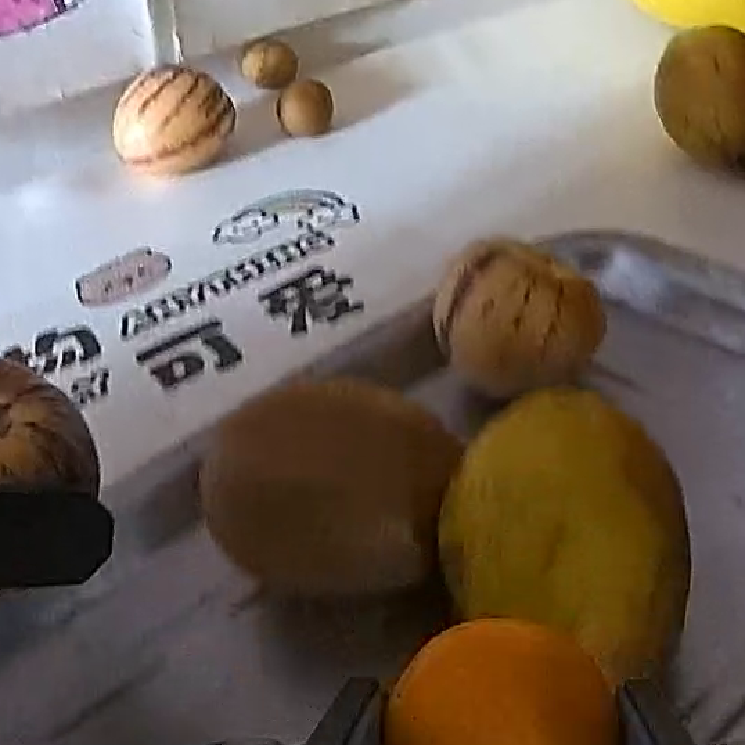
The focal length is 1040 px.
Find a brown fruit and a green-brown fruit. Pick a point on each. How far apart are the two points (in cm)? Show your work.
Brown fruit: pixel (331, 504), depth ~ 22.1 cm
Green-brown fruit: pixel (722, 100), depth ~ 36.6 cm
Offset across the image ~ 18.7 cm
Depth offset = 36.6 - 22.1 = 14.5 cm
Total distance = sqrt(offset across the image**2 + depth offset**2) = sqrt(18.7**2 + 14.5**2) = 23.7 cm
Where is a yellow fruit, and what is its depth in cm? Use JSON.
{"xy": [567, 529], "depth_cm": 19.2}
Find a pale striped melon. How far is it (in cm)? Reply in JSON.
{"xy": [175, 121], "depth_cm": 40.6}
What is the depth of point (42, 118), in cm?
43.5
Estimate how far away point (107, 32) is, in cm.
42.7
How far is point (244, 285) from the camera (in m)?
0.360
